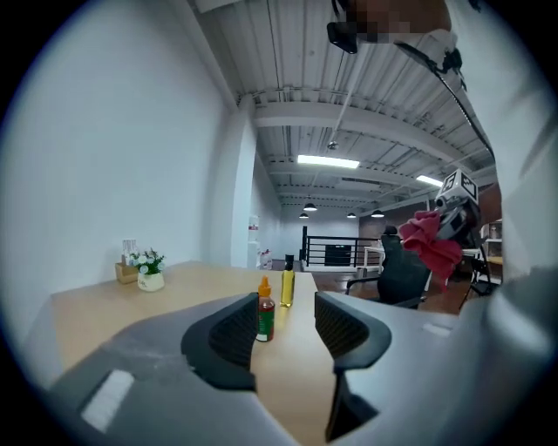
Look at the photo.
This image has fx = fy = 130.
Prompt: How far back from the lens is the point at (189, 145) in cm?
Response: About 86.0 cm

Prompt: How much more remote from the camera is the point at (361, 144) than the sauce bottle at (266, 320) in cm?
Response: About 197.4 cm

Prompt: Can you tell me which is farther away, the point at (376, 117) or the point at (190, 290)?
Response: The point at (376, 117)

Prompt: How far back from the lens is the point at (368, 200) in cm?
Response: About 418.4 cm

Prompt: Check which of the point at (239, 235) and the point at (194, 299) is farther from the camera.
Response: The point at (239, 235)

